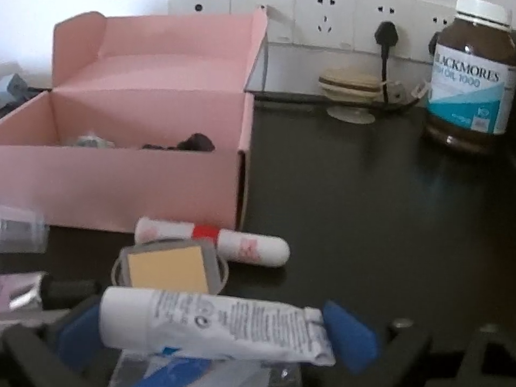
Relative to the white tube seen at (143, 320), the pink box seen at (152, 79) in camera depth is farther.
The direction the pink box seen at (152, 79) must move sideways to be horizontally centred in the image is right.
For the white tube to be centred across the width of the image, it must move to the right.
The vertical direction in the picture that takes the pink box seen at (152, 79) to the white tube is down.
